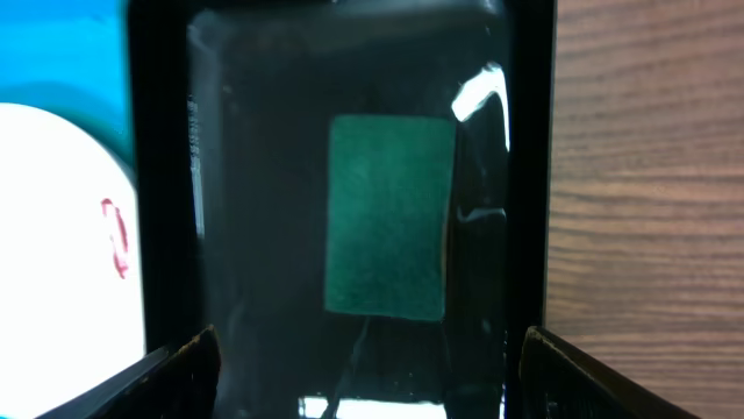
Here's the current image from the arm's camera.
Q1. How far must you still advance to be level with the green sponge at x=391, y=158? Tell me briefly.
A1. That'd be 0.089 metres.

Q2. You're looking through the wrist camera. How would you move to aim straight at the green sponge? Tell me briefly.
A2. The offset is 0.009 metres right and 0.022 metres up.

